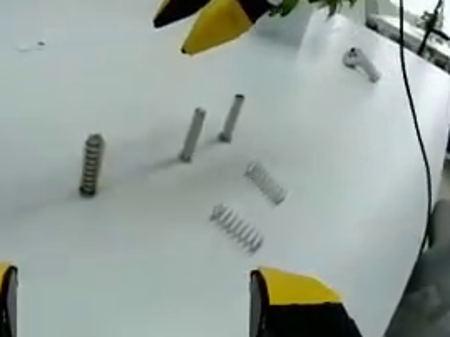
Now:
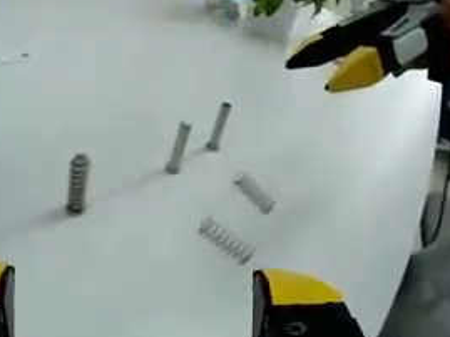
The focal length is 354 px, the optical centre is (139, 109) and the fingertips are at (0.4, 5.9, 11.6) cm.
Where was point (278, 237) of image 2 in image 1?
[288, 228]
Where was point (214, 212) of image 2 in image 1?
[226, 199]
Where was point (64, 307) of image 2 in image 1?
[71, 290]
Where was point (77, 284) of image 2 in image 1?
[86, 266]
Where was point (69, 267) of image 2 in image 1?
[79, 249]
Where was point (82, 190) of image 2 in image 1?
[96, 171]
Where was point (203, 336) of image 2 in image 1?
[206, 329]
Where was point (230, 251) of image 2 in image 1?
[240, 239]
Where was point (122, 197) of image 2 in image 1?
[135, 181]
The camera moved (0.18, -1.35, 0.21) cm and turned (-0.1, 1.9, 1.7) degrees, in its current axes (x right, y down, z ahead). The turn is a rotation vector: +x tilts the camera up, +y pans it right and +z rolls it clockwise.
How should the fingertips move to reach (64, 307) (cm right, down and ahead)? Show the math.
In image 1: (71, 290)
Lens distortion: too large to triangulate
Depth by eye ~ 21.3 cm
Right of the camera ~ -5.2 cm
Down from the camera ~ 13.6 cm
From the fingertips = (right, down, depth) - fingertips = (-5.2, 13.6, 21.3) - (0.4, 5.9, 11.6) = (-5.6, 7.7, 9.7) cm
Would the fingertips close on that exact spot? no
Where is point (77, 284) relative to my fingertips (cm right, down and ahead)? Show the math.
In image 1: (86, 266)
Lens distortion: too large to triangulate
Depth by eye ~ 23.2 cm
Right of the camera ~ -4.5 cm
Down from the camera ~ 12.6 cm
From the fingertips = (right, down, depth) - fingertips = (-4.5, 12.6, 23.2) - (0.4, 5.9, 11.6) = (-4.9, 6.7, 11.6) cm
Would the fingertips close on that exact spot? no
